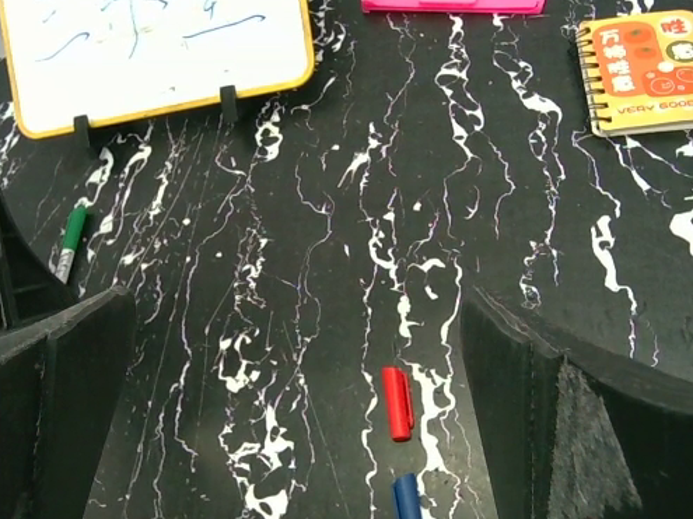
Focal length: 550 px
Q: I'd like to know which is nearer the camera: the spot at pixel (163, 284) or the spot at pixel (245, 511).
A: The spot at pixel (245, 511), I think.
Q: I'd like to know which is nearer the camera: the spot at pixel (265, 500) or the spot at pixel (59, 176).
A: The spot at pixel (265, 500), I think.
Q: I'd like to know which is nearer the camera: the spot at pixel (394, 479) or the spot at pixel (426, 18).
A: The spot at pixel (394, 479), I think.
Q: How far is the spot at pixel (265, 500) away from the spot at pixel (394, 479) (inches)?
A: approx 3.1 inches
